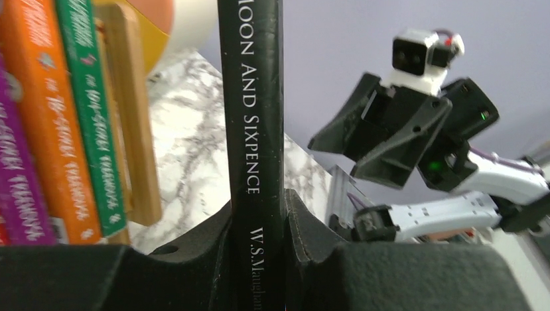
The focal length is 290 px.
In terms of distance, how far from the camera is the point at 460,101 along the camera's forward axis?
0.340 m

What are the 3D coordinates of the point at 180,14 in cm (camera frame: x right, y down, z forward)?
(-12.3, -18.5, 37.8)

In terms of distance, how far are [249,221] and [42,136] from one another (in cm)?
17.8

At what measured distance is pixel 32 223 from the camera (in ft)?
0.629

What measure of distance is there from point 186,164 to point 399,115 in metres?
0.354

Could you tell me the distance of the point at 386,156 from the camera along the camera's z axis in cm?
27.6

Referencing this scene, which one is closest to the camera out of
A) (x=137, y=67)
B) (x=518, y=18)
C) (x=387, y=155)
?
(x=137, y=67)

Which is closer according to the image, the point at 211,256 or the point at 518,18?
the point at 211,256

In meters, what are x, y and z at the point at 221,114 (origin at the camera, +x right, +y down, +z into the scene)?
(-0.123, -0.095, 0.665)

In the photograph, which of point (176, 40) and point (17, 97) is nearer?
point (17, 97)

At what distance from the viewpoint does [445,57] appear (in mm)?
297

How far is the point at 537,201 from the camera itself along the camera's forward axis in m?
0.485

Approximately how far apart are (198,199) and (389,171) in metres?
0.311

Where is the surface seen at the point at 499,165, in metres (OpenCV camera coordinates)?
(0.369, 0.016, 0.462)

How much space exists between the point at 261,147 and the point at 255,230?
2.8cm

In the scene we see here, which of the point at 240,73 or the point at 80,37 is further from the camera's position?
the point at 80,37

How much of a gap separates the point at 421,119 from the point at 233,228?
253 millimetres

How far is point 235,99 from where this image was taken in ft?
0.276

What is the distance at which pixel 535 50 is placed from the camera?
24.16 inches

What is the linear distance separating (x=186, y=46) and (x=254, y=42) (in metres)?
0.431

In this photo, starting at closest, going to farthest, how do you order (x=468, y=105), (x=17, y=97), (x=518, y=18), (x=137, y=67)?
(x=17, y=97) < (x=137, y=67) < (x=468, y=105) < (x=518, y=18)

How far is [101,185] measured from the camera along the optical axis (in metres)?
0.231

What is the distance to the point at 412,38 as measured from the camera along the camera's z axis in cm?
30.4
